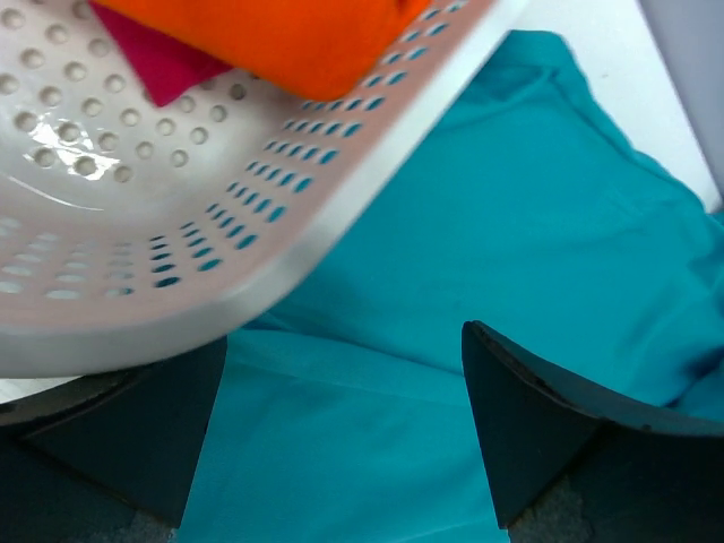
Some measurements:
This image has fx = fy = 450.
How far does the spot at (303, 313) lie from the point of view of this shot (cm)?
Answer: 21.1
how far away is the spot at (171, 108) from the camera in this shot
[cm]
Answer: 17.1
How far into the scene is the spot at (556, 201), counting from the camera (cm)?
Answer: 27.8
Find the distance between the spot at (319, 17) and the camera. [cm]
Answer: 13.6
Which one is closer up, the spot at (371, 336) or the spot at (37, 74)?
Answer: spot at (37, 74)
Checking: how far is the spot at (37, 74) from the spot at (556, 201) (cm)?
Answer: 26.7
